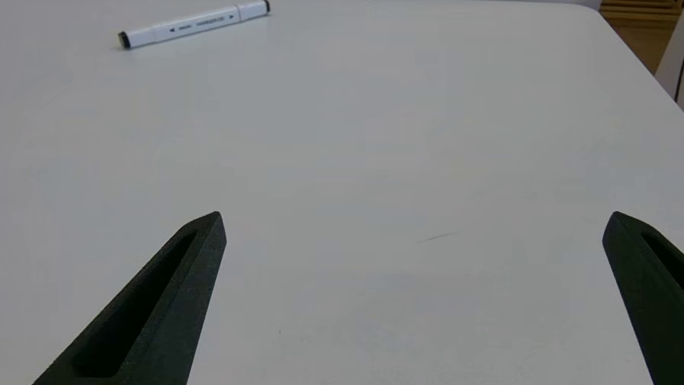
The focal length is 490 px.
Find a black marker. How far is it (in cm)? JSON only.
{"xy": [193, 24], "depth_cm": 52.0}
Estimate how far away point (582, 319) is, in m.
0.274
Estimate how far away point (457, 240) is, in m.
0.316
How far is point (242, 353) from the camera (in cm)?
24.9
